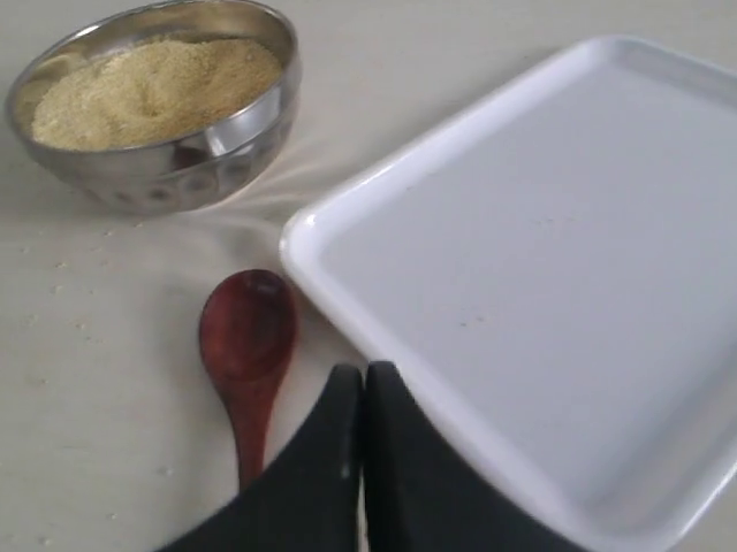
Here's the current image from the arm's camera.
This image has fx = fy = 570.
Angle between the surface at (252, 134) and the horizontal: 83°
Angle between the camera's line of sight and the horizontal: 49°
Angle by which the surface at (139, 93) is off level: 12°
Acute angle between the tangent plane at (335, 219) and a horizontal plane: 33°
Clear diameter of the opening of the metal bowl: 13 centimetres
